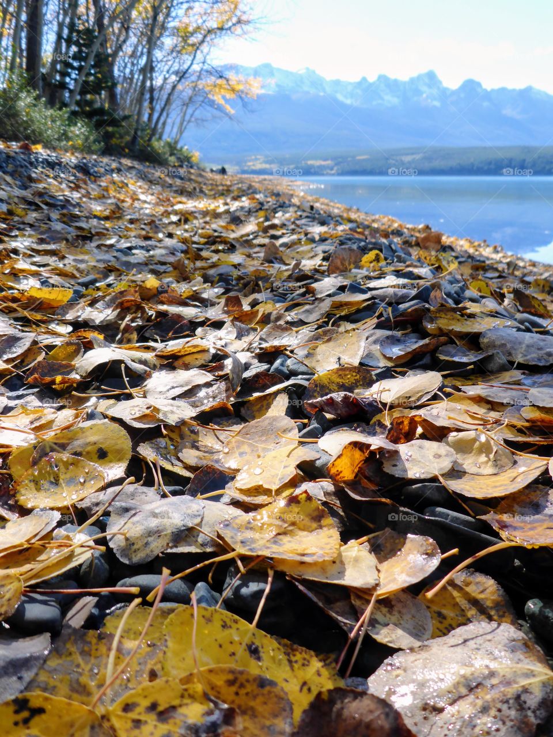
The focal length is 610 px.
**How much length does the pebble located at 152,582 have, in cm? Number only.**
2.4

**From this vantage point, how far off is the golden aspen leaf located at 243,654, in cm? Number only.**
17.6

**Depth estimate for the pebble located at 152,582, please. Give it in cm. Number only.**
20.1

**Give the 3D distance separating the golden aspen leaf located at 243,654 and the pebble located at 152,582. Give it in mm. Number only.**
42

